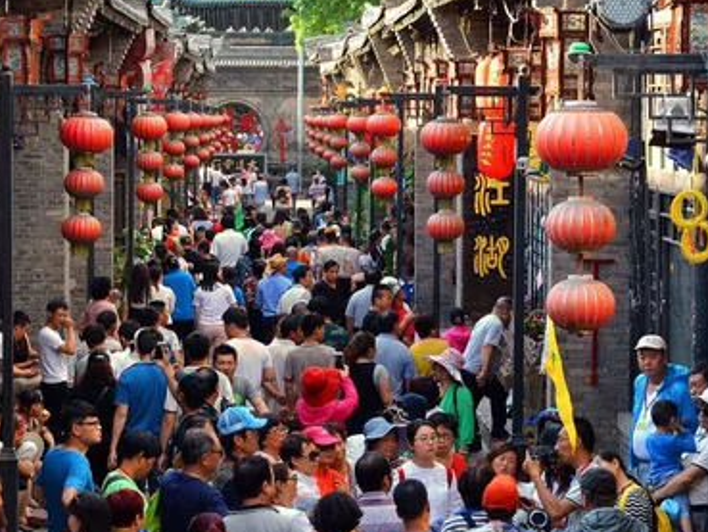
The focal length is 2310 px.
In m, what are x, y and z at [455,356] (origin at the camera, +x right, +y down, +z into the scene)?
(0.71, 0.63, 16.04)

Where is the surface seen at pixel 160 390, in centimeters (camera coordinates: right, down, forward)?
(-127, 82, 1515)

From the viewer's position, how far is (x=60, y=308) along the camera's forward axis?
18.2m

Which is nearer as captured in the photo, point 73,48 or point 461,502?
point 461,502

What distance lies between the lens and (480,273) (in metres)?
27.5

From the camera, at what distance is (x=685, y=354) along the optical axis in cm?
1635

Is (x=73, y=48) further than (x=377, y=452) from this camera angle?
Yes

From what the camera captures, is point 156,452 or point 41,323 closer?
point 156,452

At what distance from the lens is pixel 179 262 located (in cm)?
2419

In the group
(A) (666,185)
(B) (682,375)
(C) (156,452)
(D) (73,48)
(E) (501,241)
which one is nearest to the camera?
(C) (156,452)

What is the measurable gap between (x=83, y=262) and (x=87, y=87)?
1081 centimetres

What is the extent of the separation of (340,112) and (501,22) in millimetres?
19290

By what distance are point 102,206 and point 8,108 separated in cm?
1467

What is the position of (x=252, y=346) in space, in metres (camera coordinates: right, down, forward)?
(-0.72, 0.57, 16.42)

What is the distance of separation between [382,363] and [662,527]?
19.2ft

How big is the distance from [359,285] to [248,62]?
2176 inches

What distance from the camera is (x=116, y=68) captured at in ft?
102

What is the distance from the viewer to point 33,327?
24847 millimetres

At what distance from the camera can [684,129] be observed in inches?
607

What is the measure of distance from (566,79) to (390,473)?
615 centimetres

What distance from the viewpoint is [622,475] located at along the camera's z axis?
11471 millimetres

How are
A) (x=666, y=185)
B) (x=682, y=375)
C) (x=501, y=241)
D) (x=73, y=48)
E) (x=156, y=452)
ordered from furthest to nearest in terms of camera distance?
(x=501, y=241), (x=73, y=48), (x=666, y=185), (x=682, y=375), (x=156, y=452)

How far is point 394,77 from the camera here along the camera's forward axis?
39.6 m
